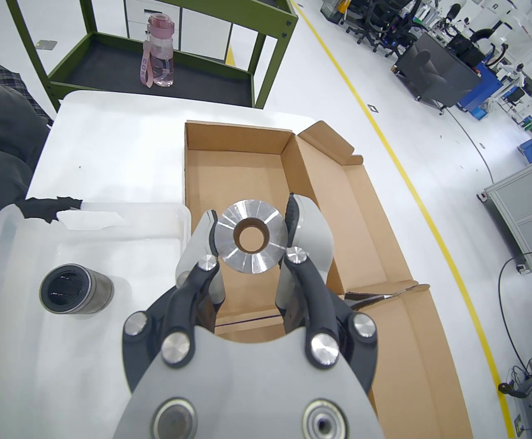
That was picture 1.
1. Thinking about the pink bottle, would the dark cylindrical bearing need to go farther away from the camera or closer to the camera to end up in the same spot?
Farther
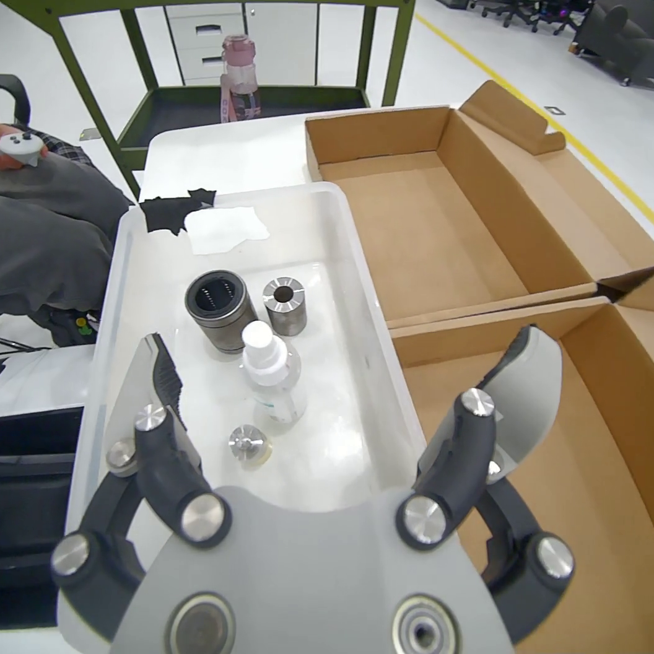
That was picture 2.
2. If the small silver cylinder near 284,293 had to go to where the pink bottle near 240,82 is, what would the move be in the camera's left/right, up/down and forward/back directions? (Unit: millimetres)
180 millimeters to the left, then 570 millimeters up, then 447 millimeters forward
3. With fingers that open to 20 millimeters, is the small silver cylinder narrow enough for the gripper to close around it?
No
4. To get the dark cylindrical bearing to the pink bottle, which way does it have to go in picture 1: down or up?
Up
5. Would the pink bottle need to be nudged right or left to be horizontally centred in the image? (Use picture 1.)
Right
